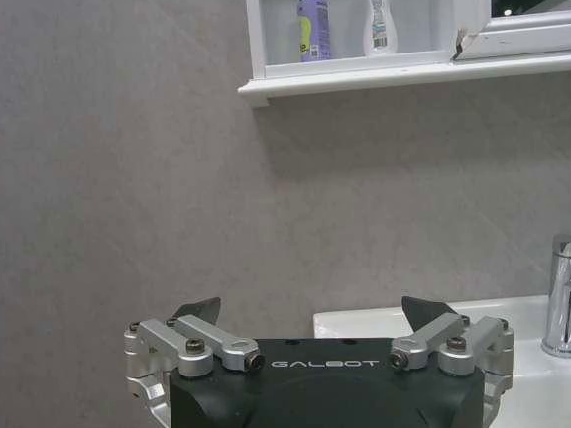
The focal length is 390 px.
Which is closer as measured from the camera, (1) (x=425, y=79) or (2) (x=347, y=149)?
(1) (x=425, y=79)

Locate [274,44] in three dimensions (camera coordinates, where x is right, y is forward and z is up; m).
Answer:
(-0.018, 0.630, 0.275)

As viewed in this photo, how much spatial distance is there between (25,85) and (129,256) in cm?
33.9

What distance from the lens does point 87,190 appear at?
687 mm

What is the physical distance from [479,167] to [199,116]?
47.7 cm

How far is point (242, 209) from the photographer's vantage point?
676 millimetres

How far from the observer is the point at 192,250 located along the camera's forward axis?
69.2 centimetres

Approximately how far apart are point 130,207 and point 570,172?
0.753m

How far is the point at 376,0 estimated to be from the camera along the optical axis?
1.787 ft

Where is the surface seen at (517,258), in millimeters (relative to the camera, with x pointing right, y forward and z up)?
(403, 664, -77)

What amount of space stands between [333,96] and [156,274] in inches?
17.29

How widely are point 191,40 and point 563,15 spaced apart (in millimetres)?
537

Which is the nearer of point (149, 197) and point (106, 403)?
point (149, 197)

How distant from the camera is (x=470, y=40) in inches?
20.08

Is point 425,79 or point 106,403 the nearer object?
point 425,79

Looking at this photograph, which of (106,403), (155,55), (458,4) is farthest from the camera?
(106,403)

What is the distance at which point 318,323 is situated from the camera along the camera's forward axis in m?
0.667

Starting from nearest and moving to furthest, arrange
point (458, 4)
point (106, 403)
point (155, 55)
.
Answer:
point (458, 4), point (155, 55), point (106, 403)

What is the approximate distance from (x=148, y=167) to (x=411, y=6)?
508 millimetres

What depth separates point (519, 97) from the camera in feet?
2.048

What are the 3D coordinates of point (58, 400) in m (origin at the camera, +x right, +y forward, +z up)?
(-0.438, 0.752, -0.361)

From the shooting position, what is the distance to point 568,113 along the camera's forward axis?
0.624m

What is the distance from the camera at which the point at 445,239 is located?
2.182 ft
